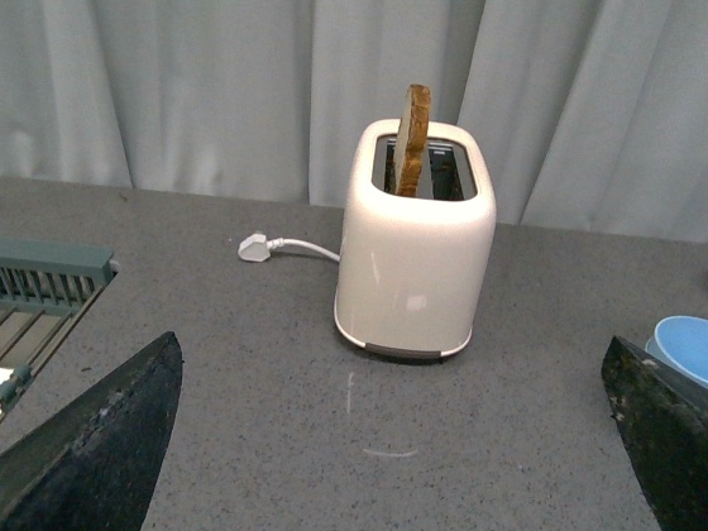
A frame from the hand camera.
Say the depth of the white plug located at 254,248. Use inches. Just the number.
24.0
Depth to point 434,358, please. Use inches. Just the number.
19.1
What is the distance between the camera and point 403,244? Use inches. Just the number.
16.3
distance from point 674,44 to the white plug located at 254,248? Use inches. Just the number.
21.4
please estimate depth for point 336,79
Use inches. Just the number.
25.1
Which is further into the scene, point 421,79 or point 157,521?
point 421,79
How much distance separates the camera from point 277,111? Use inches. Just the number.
26.5
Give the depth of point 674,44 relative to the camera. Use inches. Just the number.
23.0
